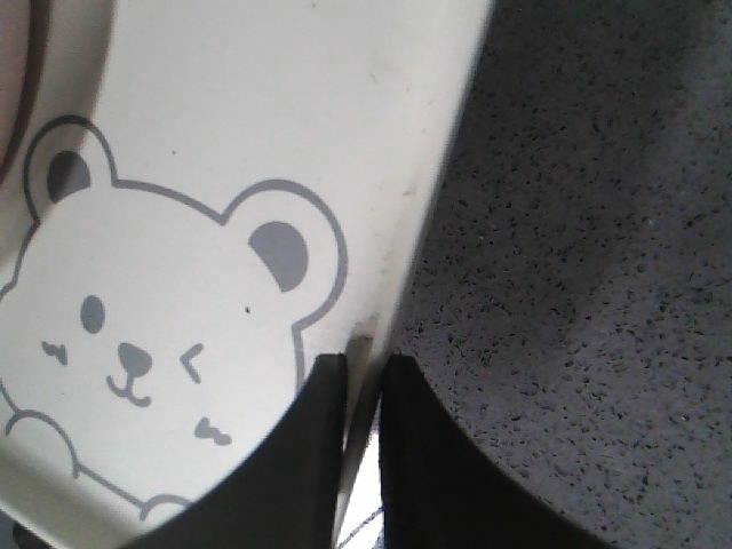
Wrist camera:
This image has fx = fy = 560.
How far away from the viewer does the winking bear drawing at pixel (138, 332) sit?
=> 14.7 cm.
By what amount is the point at (112, 373) deeper than the point at (331, 347)?
=> 2.3 cm.
the depth at the point at (435, 517)?
=> 6.3 cm.
Determine whether the point at (458, 93) is located at a distance greater than 5 cm from the camera.
=> Yes.
Please give distance of the winking bear drawing at pixel (138, 332) from the point at (24, 423).
=> 5.1 cm.
How much deeper does the point at (461, 349) sit in the image than the point at (24, 423)?
=> 6.0 cm.
In this picture, how far from the camera is the point at (84, 88)?
=> 14.8 cm.
What's the 3D distance the point at (331, 347) to the point at (458, 93)?
=> 6.2 cm.
